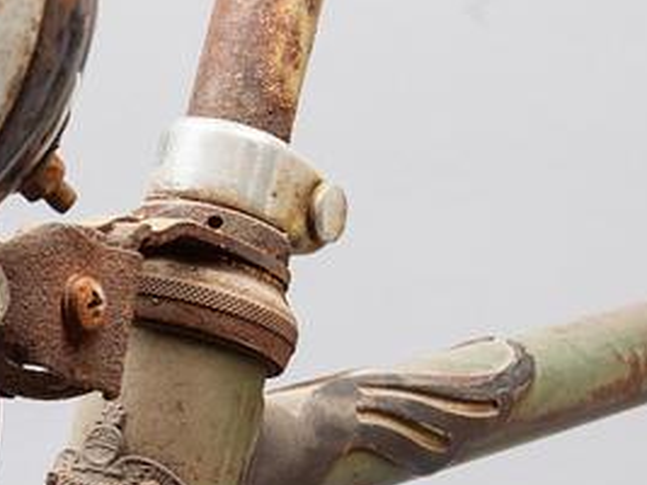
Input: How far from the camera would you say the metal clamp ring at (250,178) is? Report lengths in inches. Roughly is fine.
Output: 34 in
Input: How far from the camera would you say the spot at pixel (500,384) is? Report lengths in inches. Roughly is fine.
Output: 39 in
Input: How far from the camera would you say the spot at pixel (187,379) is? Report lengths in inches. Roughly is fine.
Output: 33 in
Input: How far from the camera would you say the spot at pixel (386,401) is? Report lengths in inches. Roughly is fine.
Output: 37 in
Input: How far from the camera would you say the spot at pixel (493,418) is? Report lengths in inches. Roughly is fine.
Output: 39 in
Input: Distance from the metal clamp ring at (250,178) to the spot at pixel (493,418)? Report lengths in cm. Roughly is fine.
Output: 14 cm
